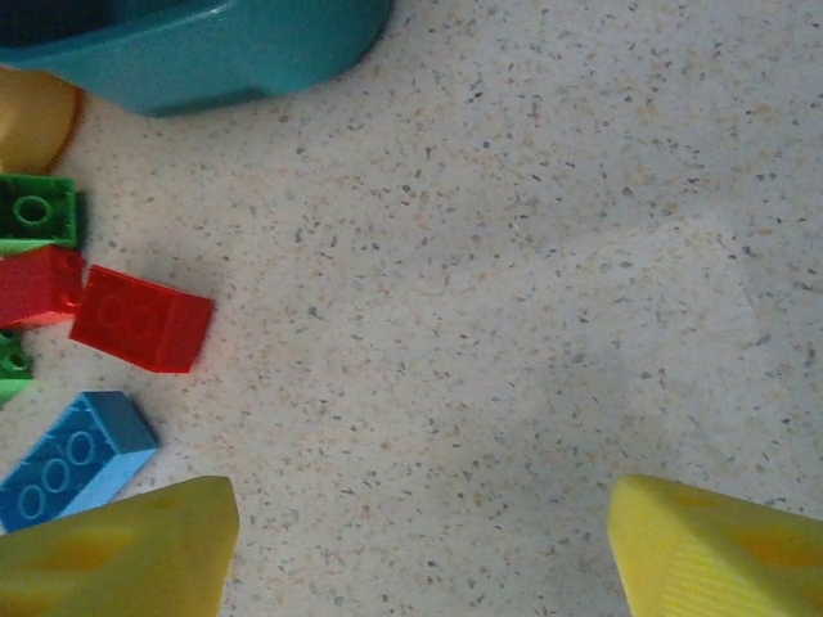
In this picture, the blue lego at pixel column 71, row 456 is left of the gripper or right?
left
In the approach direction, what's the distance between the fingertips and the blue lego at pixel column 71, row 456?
8.1cm
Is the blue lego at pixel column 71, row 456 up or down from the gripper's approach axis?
down
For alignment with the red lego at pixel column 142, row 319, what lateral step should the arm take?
left 10.7cm
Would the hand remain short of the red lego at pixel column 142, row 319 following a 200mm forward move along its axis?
no
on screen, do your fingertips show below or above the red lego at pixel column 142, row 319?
below
